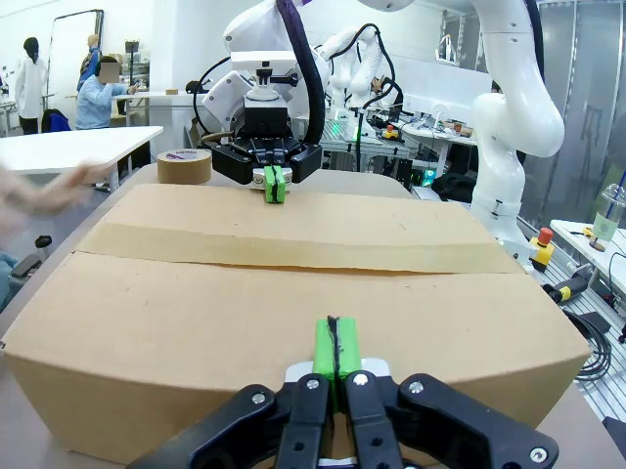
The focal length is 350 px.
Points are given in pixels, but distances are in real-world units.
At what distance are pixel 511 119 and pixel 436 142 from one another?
5.565 feet

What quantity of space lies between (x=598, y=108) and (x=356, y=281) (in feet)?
11.466

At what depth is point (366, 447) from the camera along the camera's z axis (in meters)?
0.080

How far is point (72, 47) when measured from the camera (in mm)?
3643

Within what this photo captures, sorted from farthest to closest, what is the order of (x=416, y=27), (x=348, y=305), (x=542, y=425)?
(x=416, y=27), (x=542, y=425), (x=348, y=305)

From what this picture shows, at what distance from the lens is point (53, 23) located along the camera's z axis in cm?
335.7

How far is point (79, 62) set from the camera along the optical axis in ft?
12.446

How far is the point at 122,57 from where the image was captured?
3.751 meters

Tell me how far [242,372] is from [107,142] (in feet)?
3.757

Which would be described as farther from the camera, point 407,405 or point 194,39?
point 194,39

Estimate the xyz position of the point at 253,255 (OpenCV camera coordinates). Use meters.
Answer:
(-0.038, 0.012, 0.238)

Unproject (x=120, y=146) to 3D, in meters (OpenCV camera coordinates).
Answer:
(-0.591, -0.287, 0.975)

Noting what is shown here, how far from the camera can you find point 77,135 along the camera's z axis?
3.666 ft

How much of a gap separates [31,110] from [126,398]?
502.5 cm

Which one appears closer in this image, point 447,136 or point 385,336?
point 385,336

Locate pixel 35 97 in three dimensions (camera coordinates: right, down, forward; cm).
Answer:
(-354.1, -181.7, 331.7)

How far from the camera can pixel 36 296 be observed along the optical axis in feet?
0.553

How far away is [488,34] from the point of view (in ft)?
1.735

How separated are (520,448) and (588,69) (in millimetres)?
3708

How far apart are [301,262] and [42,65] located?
5.080 meters

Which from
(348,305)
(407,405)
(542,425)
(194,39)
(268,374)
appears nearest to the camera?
(407,405)

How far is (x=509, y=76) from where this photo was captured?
53.6 cm

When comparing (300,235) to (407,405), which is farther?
(300,235)
